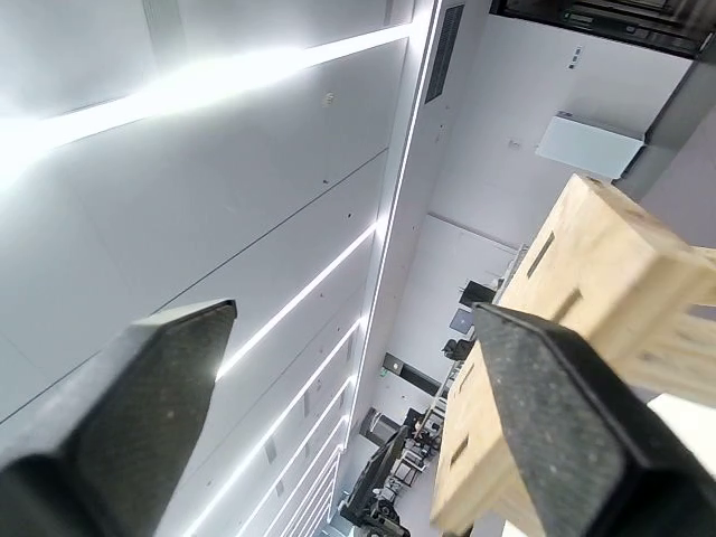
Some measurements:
Ranking the spot at (x=556, y=436) and the seat at pixel (x=583, y=291) by depth, the farther comes out as the seat at pixel (x=583, y=291).
Ranking the spot at (x=82, y=413) and the spot at (x=665, y=247) by depth, the farther comes out as the spot at (x=665, y=247).
The photo places the spot at (x=163, y=508) at a depth of 7 cm.
Along the camera's viewing axis, the spot at (x=516, y=415) is 8 cm out.
Along the camera's viewing axis, the spot at (x=557, y=394) is 6 cm out.
The spot at (x=554, y=411) lies at roughly 6 cm from the camera.
The segment joining the spot at (x=163, y=508) and the seat at pixel (x=583, y=291) has a length of 12 cm.
